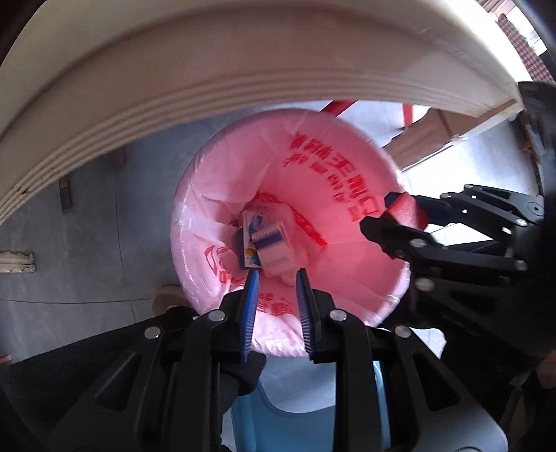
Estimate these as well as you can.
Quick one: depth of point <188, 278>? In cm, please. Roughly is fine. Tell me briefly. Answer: Approximately 18 centimetres.
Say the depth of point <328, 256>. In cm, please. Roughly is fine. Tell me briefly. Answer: Depth: 39 centimetres.
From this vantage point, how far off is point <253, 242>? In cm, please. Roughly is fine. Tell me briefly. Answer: Close to 38 centimetres.
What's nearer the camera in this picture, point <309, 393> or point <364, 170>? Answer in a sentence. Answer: I'd say point <364, 170>.
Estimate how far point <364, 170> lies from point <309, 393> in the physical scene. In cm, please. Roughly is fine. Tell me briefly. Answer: Just about 55 centimetres.
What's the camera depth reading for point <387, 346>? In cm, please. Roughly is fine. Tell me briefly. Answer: About 6 centimetres.
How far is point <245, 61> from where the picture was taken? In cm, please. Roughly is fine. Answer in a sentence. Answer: Point <245, 61> sits about 8 centimetres away.
